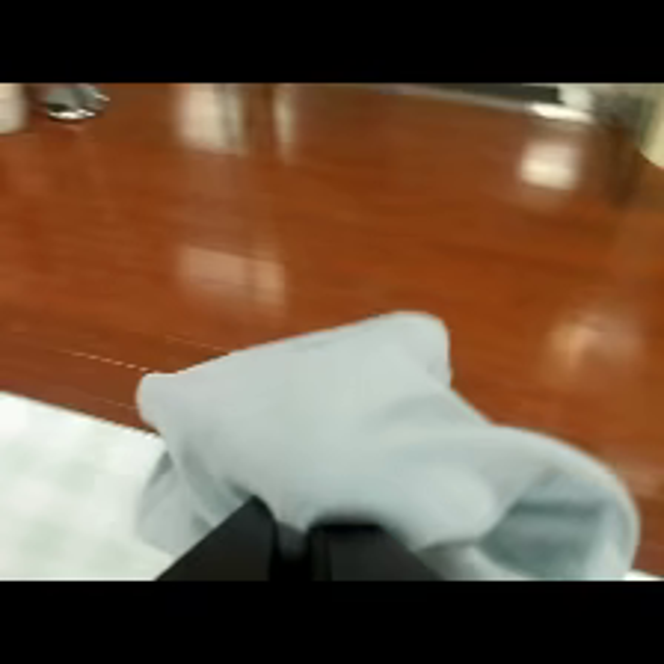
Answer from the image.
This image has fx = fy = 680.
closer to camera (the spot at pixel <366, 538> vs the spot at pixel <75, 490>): spot at pixel <366, 538>
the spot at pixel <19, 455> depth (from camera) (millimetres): 783
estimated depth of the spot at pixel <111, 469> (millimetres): 770
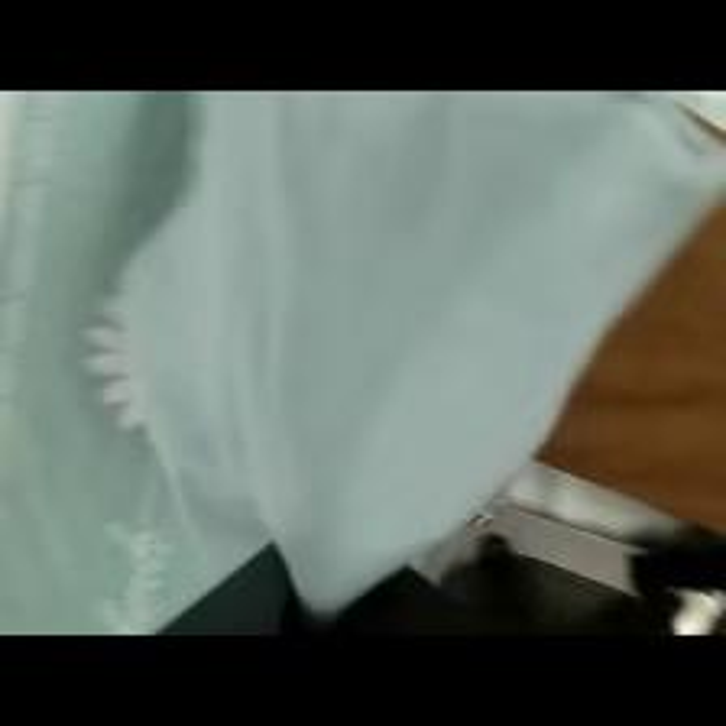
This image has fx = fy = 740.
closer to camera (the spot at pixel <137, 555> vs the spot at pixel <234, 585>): spot at pixel <234, 585>
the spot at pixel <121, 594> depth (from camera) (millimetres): 543
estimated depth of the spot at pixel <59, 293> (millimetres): 466
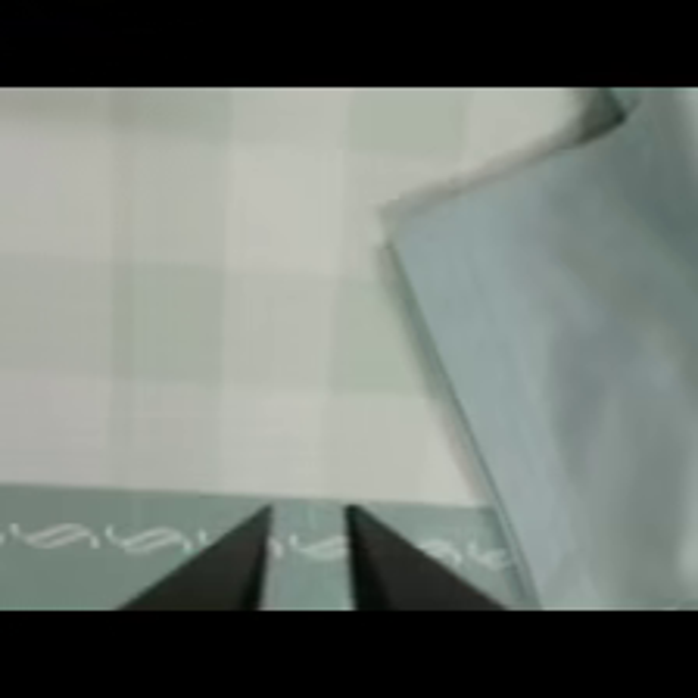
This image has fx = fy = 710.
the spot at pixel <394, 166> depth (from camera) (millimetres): 265
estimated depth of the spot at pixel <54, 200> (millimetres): 260
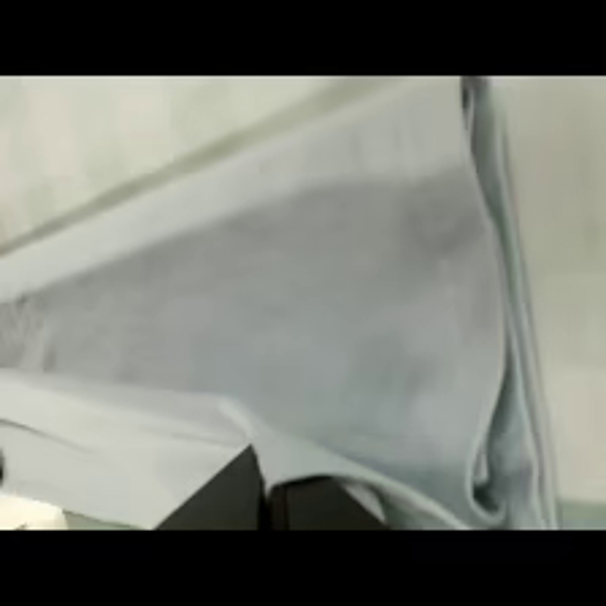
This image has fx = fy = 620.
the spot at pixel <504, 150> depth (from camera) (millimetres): 184
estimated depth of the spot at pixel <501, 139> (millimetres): 184
